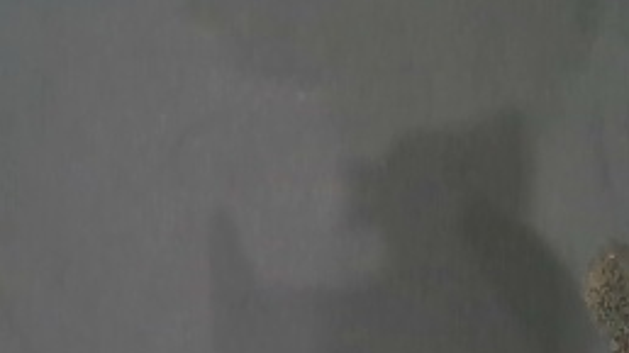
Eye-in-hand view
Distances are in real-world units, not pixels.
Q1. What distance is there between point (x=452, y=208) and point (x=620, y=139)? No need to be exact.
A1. ~2 in

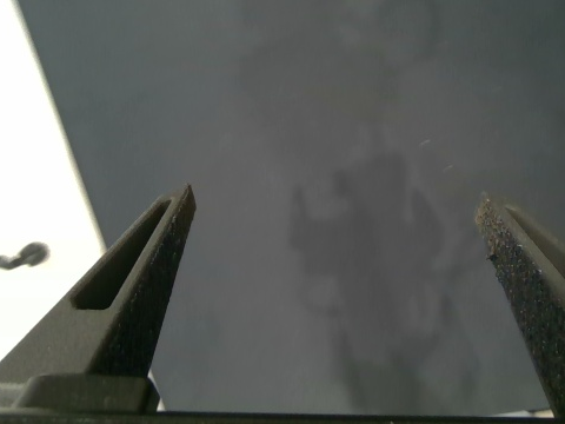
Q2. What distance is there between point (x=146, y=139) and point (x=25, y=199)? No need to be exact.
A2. ~46 in

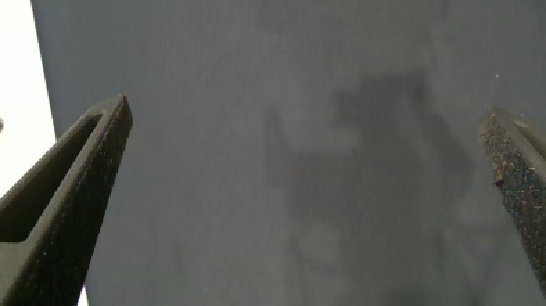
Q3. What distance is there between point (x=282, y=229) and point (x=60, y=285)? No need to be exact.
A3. ~10 in

